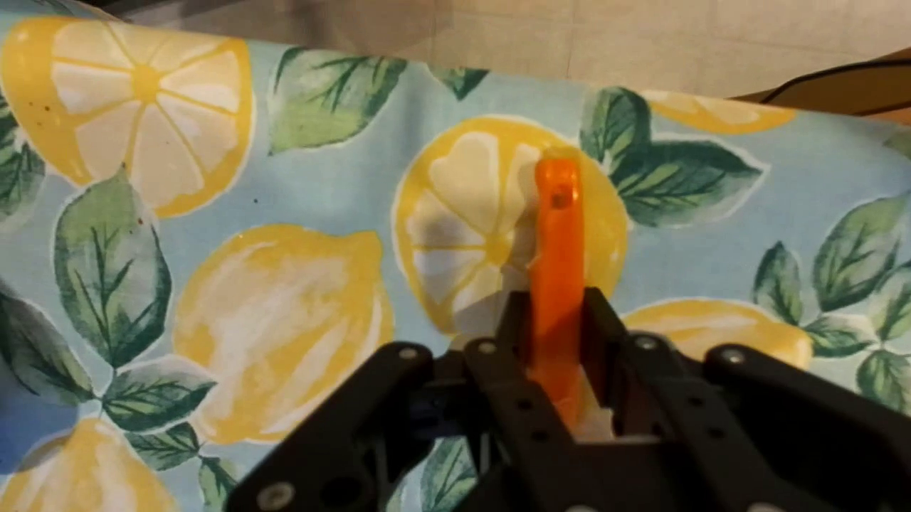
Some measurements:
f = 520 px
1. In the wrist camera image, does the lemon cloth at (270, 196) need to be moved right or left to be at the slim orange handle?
right
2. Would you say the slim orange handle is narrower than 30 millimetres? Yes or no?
yes
